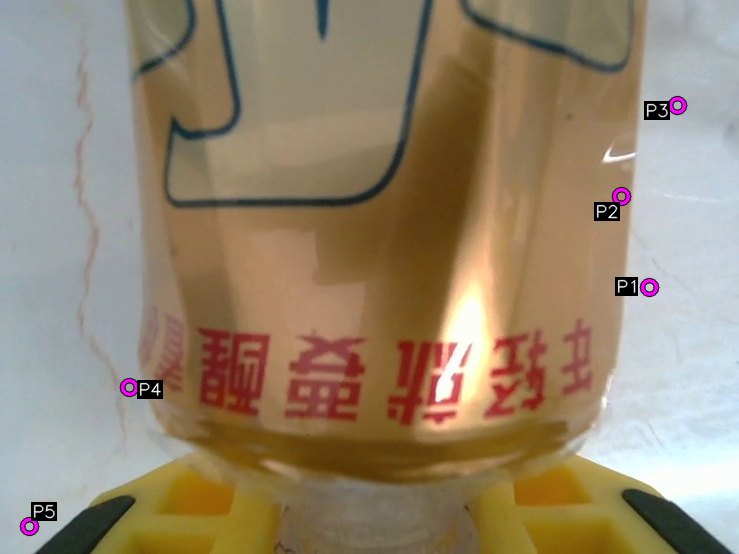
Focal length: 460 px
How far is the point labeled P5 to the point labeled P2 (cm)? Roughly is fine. 18
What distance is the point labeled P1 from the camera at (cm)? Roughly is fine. 9
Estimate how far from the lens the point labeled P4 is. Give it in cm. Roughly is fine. 12
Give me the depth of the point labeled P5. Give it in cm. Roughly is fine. 13
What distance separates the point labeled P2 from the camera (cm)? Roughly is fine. 9
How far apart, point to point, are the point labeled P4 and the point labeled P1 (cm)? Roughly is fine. 12
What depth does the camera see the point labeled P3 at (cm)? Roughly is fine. 9
